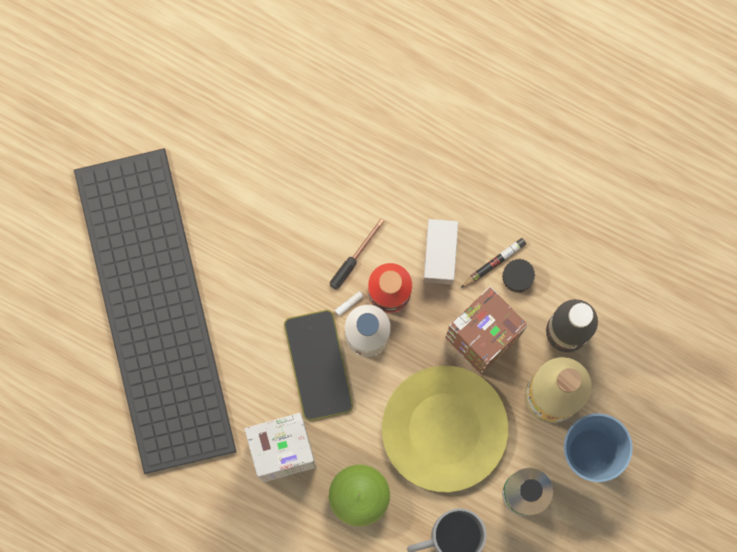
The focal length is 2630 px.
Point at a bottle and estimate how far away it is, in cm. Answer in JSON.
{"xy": [390, 287], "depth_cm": 351.8}
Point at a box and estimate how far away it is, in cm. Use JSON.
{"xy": [280, 447], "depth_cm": 340.5}
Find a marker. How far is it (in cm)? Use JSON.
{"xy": [495, 261], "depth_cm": 363.3}
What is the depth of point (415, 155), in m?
3.661
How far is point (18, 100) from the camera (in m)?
3.669
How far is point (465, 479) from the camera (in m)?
3.596
